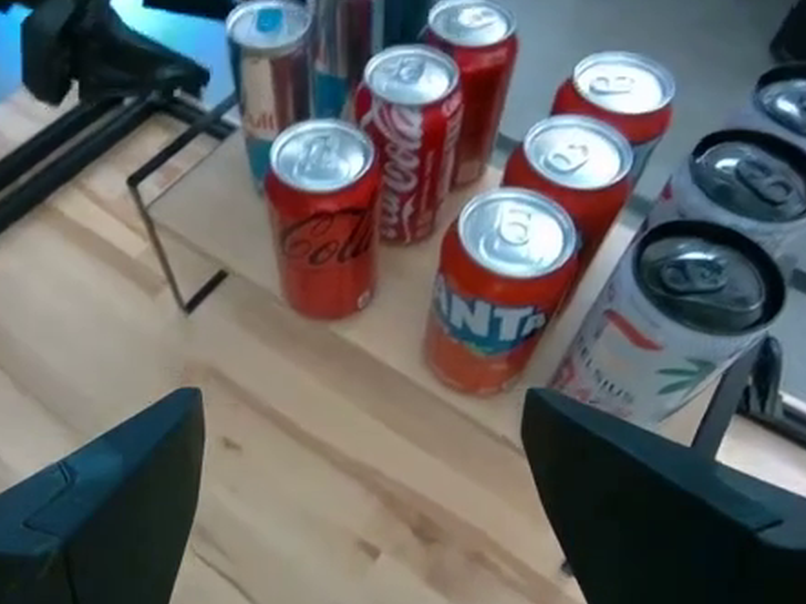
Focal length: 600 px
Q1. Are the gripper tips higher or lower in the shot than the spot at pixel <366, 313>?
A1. The gripper tips are lower in the shot.

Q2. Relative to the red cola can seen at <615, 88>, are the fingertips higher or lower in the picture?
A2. The fingertips are lower in the picture.

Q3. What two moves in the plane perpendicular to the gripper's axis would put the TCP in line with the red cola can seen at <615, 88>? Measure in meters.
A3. It's 0.152 m right and 0.061 m up.

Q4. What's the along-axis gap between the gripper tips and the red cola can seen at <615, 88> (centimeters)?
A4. It's 26.2 cm.

